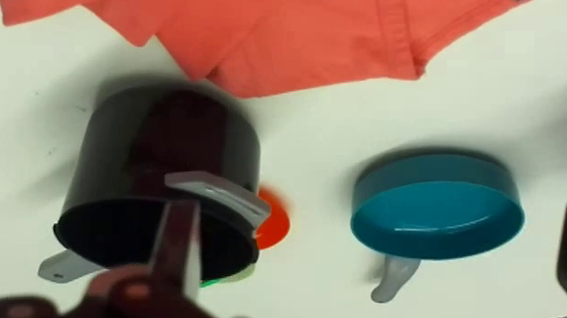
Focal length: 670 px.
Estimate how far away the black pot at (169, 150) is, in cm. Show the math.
Physical span ~ 10.7 cm
Edge pixels: (72, 179), (258, 180)
Span in the image = sqrt((258 - 72)**2 + (180 - 179)**2) = 186 px
Distance from the camera = focal length * physical span / span in the image = 670 * 10.7 / 186 = 38.5 cm
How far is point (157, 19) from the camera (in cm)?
35.0
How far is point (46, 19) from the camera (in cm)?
37.0
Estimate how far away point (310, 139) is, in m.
0.45
